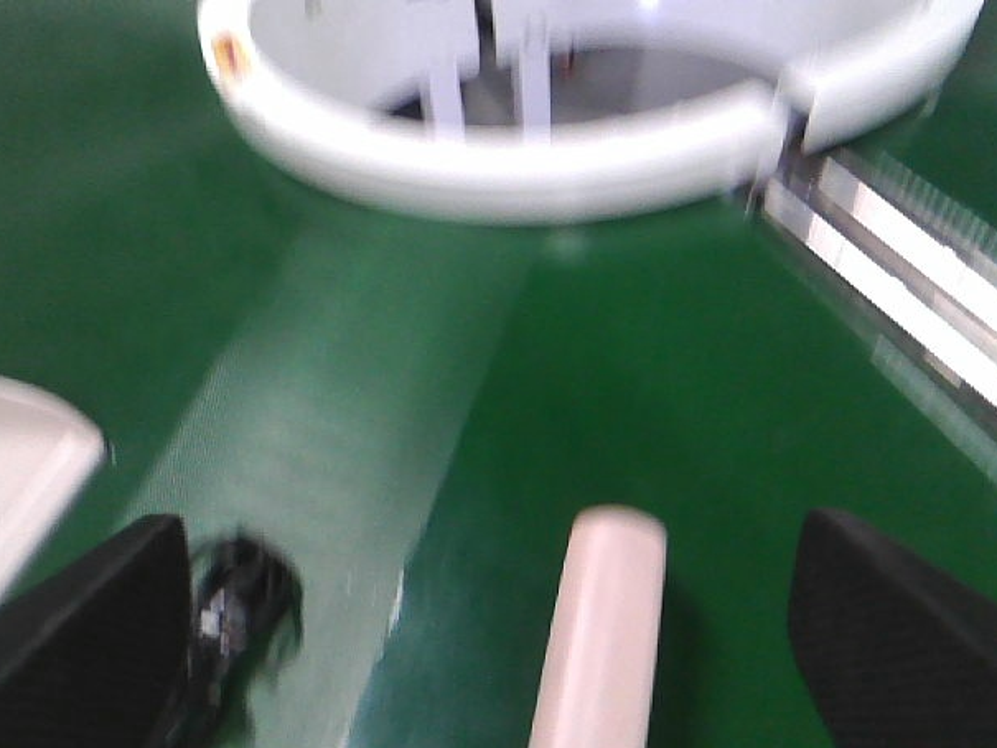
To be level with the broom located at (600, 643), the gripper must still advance 13.9 cm.
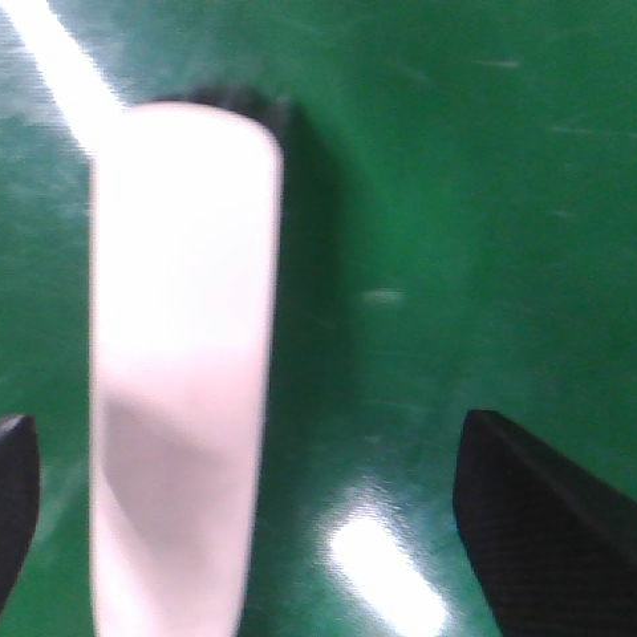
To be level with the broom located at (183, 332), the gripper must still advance 2.7 cm.
